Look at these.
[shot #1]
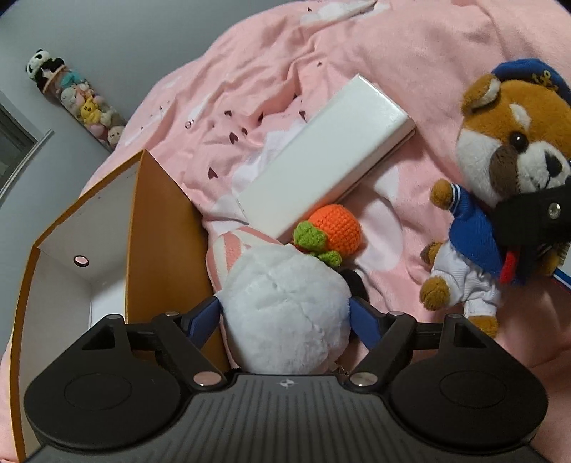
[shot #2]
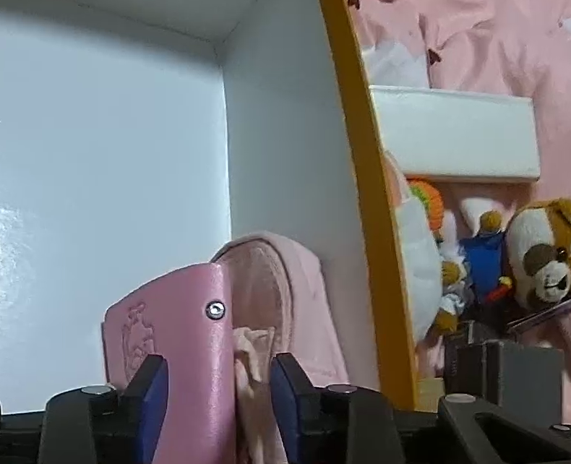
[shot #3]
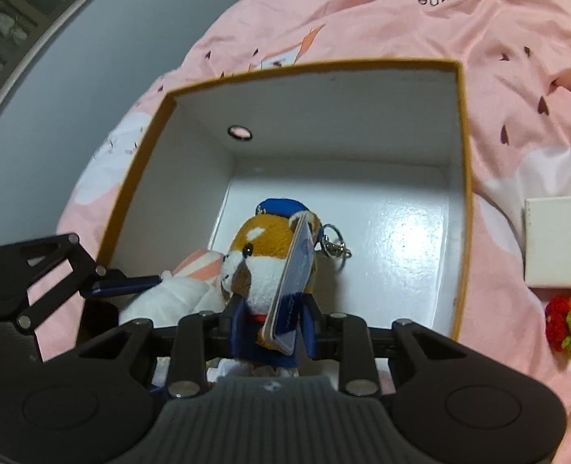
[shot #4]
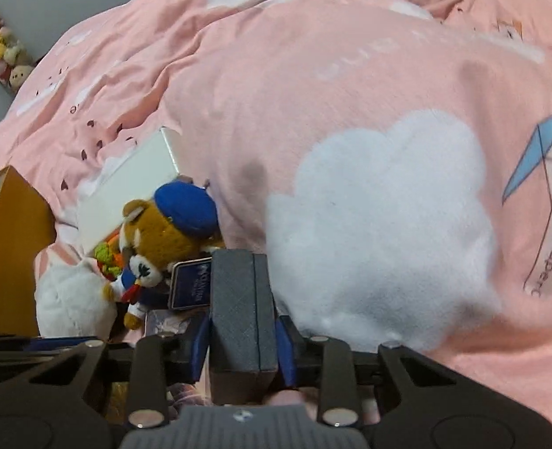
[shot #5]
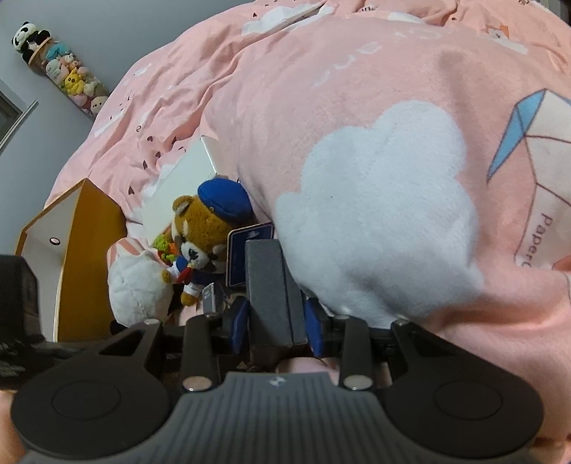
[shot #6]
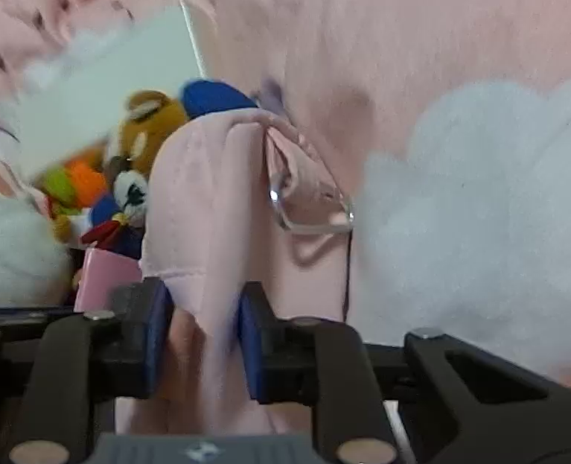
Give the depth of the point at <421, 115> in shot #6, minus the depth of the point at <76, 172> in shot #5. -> -15.7 in
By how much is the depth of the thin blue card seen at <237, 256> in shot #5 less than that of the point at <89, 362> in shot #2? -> 1.7 in
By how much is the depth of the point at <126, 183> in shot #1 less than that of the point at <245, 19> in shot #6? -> 1.5 in
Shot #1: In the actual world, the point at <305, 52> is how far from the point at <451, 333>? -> about 18.6 in
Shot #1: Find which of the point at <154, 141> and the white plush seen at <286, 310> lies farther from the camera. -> the point at <154, 141>
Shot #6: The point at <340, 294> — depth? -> about 6.4 in
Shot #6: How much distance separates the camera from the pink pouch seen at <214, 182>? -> about 5.7 in
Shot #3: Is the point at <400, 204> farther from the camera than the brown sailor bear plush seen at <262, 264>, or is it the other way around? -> the point at <400, 204>
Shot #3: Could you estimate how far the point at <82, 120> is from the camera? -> about 39.3 in
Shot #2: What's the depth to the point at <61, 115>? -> about 10.0 in
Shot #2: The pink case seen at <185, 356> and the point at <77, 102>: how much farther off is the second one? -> about 3.9 in
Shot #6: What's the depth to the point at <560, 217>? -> about 5.2 in
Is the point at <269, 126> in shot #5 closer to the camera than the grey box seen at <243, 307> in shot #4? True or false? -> false
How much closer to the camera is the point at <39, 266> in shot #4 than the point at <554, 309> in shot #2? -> 2.4 in
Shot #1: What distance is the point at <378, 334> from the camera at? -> about 3.8 in
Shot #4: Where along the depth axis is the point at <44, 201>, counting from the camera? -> about 13.5 in
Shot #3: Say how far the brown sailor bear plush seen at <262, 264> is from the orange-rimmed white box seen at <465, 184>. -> about 3.8 in
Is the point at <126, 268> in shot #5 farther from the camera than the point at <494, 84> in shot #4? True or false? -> true
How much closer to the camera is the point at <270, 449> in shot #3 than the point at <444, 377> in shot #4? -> 1.1 in
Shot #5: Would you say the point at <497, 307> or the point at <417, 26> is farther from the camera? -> the point at <417, 26>
